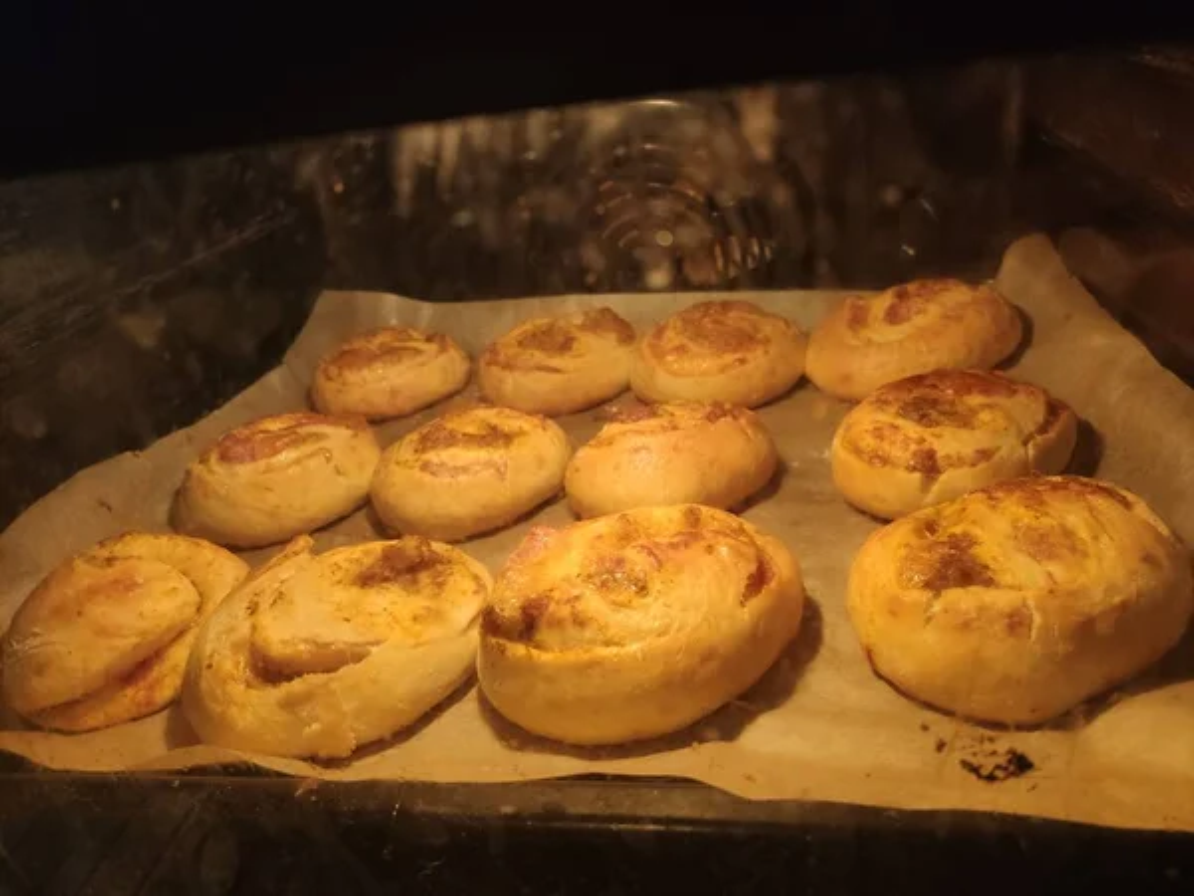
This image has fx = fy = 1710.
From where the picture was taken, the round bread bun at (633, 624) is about 45.9 cm away.
